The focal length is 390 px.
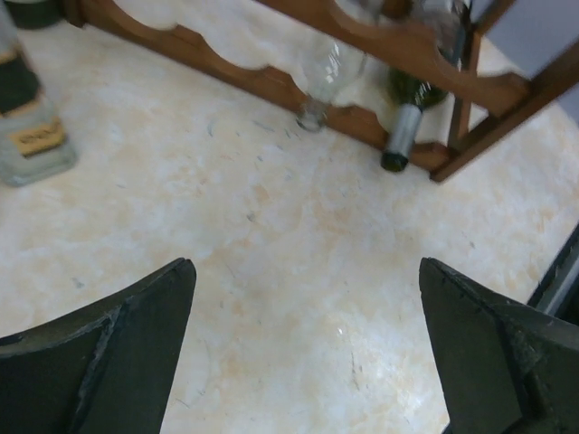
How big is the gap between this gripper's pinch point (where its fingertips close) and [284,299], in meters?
0.215

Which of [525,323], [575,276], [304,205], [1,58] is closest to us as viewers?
[525,323]

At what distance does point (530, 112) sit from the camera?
0.315 m

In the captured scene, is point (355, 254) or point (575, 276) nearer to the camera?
point (355, 254)

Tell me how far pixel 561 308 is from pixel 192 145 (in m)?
0.431

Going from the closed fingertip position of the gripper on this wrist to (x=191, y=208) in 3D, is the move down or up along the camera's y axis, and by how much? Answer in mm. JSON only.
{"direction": "up", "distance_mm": 27}

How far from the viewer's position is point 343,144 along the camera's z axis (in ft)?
1.409

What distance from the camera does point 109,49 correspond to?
403 mm

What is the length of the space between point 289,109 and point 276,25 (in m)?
0.122

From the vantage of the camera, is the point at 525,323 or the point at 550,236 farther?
the point at 550,236

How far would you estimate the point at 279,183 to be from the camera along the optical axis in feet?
1.296

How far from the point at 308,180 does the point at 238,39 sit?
0.186 m

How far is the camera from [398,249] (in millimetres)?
400

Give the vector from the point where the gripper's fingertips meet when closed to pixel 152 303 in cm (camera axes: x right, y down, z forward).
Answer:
(-4.4, 0.5, -3.9)

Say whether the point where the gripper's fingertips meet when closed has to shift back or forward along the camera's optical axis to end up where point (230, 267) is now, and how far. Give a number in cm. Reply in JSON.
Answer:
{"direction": "forward", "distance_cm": 20.6}

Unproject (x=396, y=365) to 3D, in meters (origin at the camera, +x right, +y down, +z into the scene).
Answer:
(0.100, 0.138, 0.358)

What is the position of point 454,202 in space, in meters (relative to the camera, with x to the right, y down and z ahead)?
(0.188, -0.017, 0.437)

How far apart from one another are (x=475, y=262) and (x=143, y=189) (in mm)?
348

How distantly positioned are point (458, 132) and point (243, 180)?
0.786 ft

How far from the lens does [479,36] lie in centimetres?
47.8

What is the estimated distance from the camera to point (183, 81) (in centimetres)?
41.0

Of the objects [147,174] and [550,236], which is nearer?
[147,174]

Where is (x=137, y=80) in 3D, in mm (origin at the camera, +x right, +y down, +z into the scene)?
(-153, -138, 399)

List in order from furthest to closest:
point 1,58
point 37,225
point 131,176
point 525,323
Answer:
point 131,176 > point 37,225 > point 1,58 > point 525,323

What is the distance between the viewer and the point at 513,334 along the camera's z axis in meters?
0.081

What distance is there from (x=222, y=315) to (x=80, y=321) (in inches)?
10.17

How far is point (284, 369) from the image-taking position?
13.20 inches
